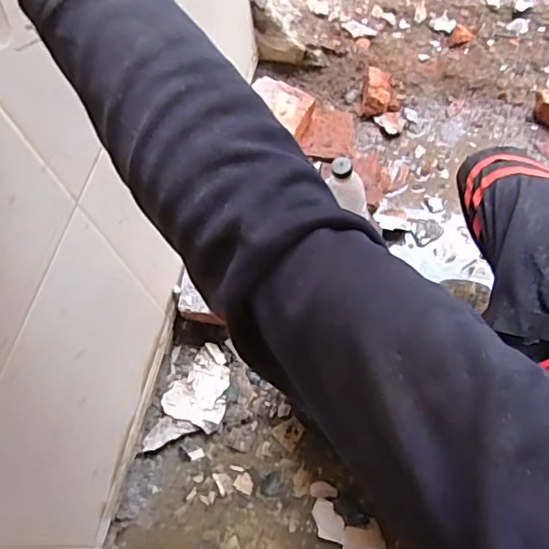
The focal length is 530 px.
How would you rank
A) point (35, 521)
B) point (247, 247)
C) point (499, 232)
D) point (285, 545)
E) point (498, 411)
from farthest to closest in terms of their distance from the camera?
point (285, 545), point (499, 232), point (35, 521), point (247, 247), point (498, 411)

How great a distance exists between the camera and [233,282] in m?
0.224

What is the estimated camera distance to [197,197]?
0.227m

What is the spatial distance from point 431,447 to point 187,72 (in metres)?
0.183

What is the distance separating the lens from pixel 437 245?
89.8 cm

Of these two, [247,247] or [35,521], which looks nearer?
[247,247]

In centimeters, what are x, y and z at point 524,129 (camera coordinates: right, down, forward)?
(47.6, -27.3, 98.6)

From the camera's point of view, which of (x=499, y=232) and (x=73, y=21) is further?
(x=499, y=232)

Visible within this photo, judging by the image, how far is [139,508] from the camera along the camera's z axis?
0.758 m

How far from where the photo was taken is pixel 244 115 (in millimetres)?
247

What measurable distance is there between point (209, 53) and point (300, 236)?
0.328ft

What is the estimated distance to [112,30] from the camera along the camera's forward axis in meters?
0.235

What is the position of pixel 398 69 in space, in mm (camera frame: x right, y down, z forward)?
(251, -410, 1070)

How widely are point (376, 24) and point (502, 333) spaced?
778 mm

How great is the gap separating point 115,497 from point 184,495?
0.103m

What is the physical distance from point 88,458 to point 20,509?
0.405ft

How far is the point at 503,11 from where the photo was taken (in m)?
1.072

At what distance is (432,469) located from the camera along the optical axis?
0.162 meters

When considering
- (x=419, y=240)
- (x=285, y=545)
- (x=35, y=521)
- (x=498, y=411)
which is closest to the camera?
(x=498, y=411)

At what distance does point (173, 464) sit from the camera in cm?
79.0

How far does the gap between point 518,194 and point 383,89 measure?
0.477 meters

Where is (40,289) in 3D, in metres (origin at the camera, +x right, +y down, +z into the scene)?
(-0.222, 0.015, 0.524)

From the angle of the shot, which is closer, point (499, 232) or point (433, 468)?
point (433, 468)
